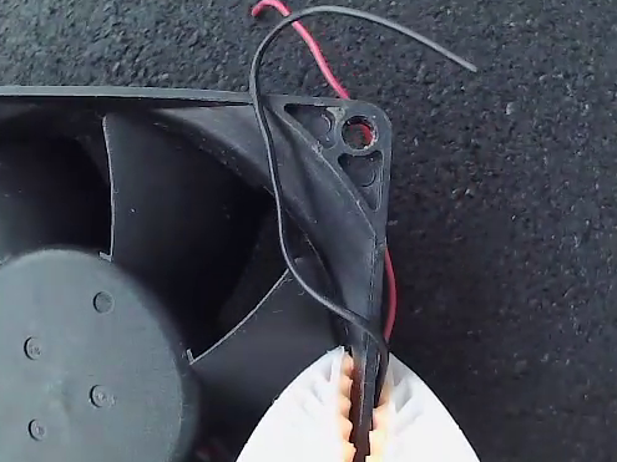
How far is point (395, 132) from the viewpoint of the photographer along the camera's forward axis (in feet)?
0.430

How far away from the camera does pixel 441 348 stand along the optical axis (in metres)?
0.126

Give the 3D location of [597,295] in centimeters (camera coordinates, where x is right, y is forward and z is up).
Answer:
(5.8, 12.7, -1.3)

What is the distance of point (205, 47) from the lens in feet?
0.437

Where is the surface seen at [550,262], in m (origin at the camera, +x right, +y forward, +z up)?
(0.047, 0.128, -0.006)

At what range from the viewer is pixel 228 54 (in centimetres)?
13.3

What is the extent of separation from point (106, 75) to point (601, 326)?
0.113 metres

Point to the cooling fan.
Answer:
(70, 371)

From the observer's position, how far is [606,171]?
0.426ft

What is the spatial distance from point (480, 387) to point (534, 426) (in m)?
0.014

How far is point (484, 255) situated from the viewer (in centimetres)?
12.8

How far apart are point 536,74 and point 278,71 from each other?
0.173 feet

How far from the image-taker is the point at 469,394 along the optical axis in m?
0.125

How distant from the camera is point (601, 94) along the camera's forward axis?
0.132m

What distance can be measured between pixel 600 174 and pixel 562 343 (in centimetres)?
3.5
